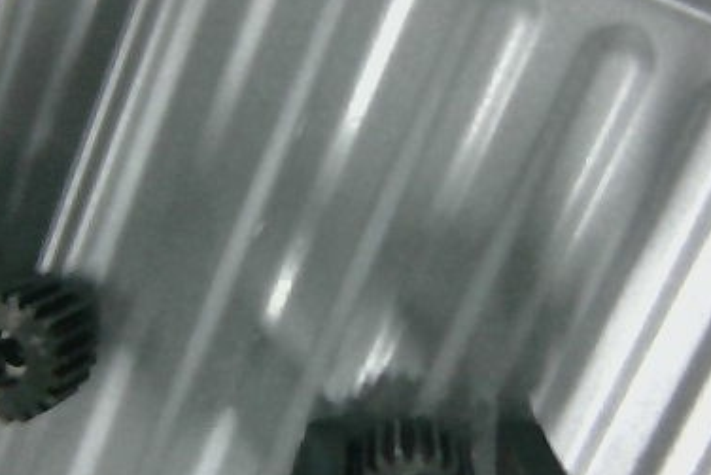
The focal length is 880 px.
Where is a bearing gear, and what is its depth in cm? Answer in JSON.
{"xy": [19, 356], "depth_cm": 14.1}
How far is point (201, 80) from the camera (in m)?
0.14
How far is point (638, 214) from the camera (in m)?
0.14
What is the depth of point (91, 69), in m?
0.14
